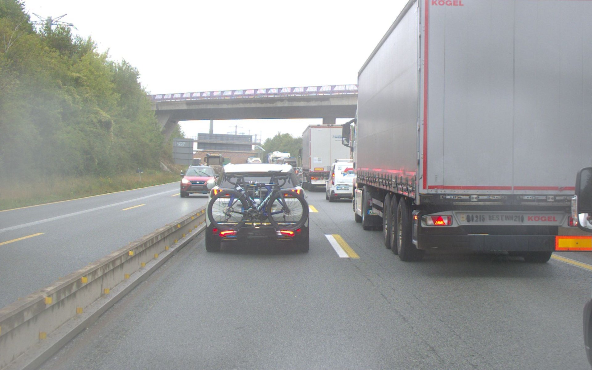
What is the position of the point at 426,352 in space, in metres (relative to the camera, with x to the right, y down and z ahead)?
(1.10, 1.41, 8.78)

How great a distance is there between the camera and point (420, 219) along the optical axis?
46.4 ft

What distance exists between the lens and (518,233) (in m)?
16.9

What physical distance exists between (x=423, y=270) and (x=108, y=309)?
207 inches

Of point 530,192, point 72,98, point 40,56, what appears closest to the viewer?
point 530,192

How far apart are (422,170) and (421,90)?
3.48 ft

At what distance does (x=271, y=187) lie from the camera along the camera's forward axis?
674 inches

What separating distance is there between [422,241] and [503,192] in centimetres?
124

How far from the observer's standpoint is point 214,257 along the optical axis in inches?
669

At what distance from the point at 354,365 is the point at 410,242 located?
30.0 feet

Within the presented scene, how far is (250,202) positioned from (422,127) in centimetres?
399

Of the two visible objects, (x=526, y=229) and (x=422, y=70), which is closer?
(x=422, y=70)

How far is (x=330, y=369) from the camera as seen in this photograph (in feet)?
26.1

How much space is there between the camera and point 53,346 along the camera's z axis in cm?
808

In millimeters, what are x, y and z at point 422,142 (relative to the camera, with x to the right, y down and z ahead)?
(1721, -518, 14150)

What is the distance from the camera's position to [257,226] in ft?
57.5

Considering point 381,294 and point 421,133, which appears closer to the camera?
point 381,294

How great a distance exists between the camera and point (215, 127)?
1703 cm

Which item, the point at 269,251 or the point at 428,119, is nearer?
the point at 428,119

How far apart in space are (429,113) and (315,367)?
6570 mm

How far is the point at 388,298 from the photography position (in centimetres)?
1236

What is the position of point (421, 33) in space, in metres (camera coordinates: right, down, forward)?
(1.69, -1.95, 14.01)

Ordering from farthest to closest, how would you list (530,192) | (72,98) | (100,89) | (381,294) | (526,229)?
(100,89), (72,98), (526,229), (530,192), (381,294)
